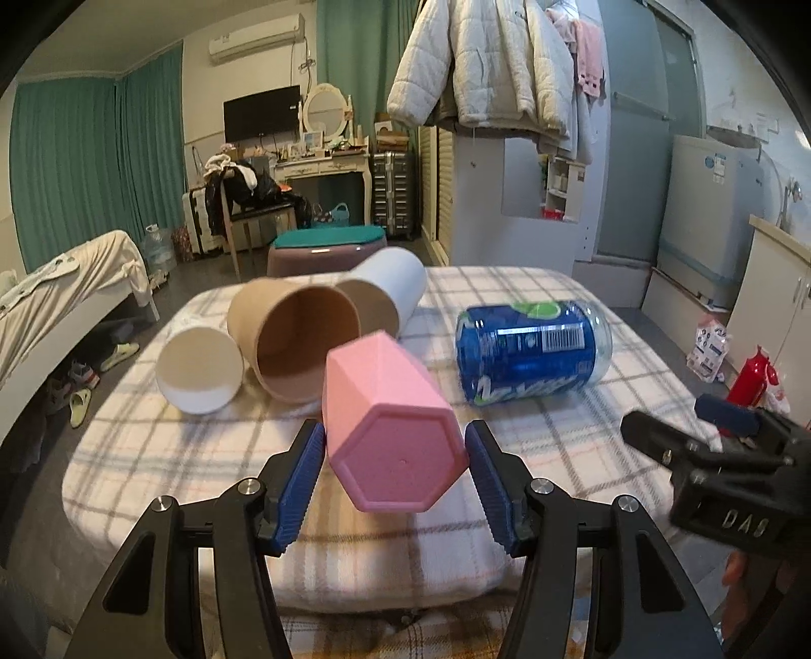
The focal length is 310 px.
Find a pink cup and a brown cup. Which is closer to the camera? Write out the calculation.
Pink cup: pixel (395, 447), depth ≈ 10.2 cm
Brown cup: pixel (285, 326), depth ≈ 27.5 cm
Depths: 10.2 < 27.5
Closer to the camera: pink cup
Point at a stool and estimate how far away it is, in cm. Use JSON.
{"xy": [305, 250], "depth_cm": 73.2}
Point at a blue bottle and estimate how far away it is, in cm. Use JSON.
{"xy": [522, 349], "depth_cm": 18.6}
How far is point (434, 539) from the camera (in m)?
0.140
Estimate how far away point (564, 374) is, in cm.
19.0
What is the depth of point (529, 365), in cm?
18.7
